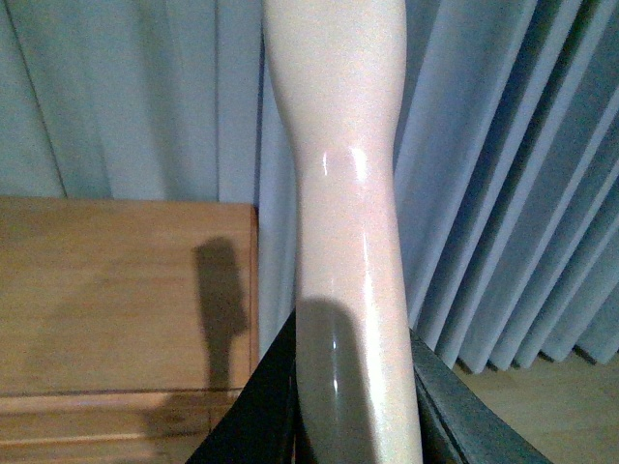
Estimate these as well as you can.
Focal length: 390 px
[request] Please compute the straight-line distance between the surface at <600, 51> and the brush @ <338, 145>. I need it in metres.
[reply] Roughly 0.75 m
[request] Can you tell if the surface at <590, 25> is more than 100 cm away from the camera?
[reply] No
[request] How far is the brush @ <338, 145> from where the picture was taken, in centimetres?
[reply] Roughly 9 cm
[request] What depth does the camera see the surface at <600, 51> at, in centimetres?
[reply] Roughly 61 cm
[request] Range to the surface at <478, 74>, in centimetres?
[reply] Roughly 63 cm
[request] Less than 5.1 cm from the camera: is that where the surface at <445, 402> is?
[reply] No
